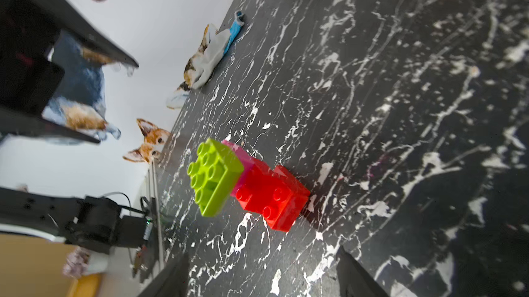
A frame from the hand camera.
Distance from the claw tips to the green brick is estimated at 5.3 cm.
